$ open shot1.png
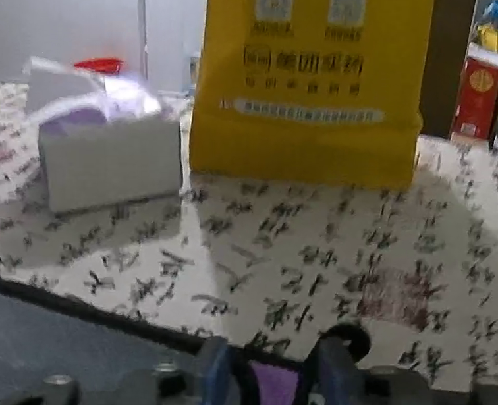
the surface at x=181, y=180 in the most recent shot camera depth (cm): 35.8
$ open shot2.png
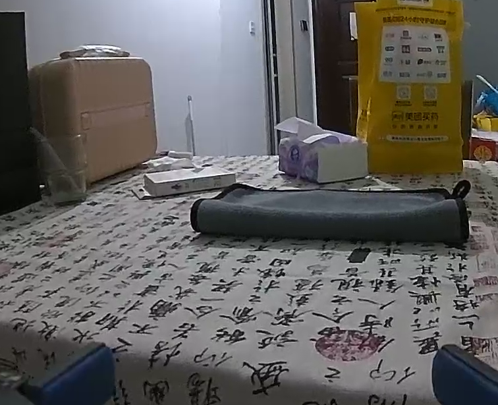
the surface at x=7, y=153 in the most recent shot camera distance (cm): 70.5
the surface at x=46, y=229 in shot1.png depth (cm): 31.6
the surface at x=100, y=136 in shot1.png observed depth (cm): 31.9
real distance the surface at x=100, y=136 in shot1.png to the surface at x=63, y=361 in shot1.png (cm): 16.9
